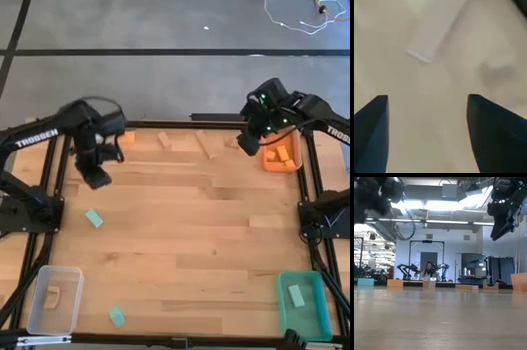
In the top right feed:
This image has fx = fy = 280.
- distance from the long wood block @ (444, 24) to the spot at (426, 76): 59 millimetres.
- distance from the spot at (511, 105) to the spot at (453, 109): 60 millimetres.
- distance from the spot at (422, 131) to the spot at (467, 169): 58 millimetres.
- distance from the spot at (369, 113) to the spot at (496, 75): 241 millimetres.
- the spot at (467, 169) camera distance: 300 millimetres.
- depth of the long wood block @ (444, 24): 305 millimetres.
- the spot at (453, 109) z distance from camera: 307 millimetres.
